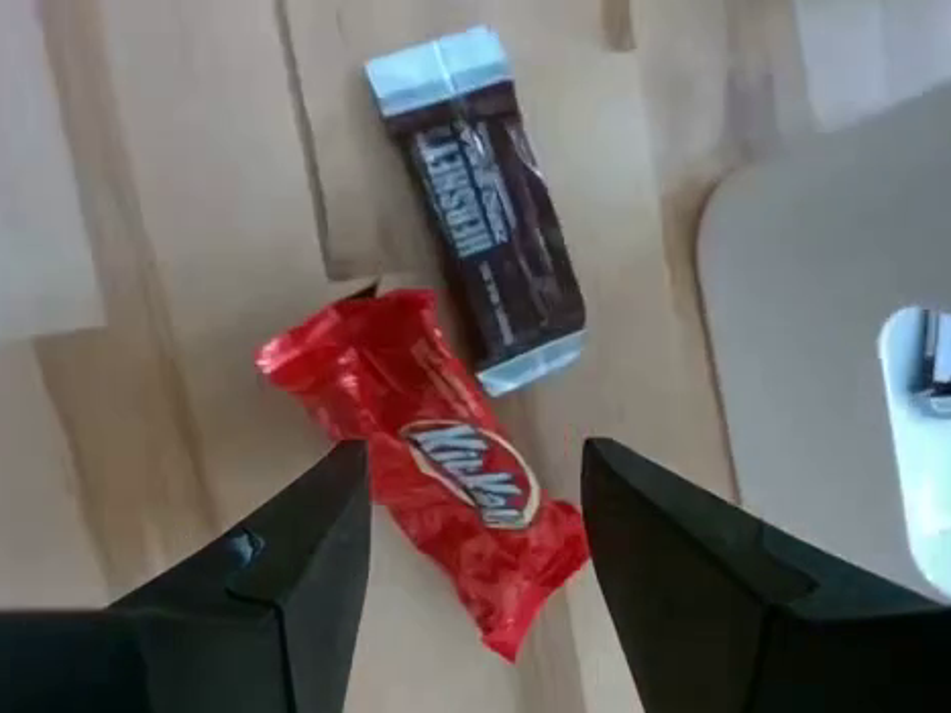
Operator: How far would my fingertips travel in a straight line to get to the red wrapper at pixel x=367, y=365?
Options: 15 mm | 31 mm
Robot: 31 mm
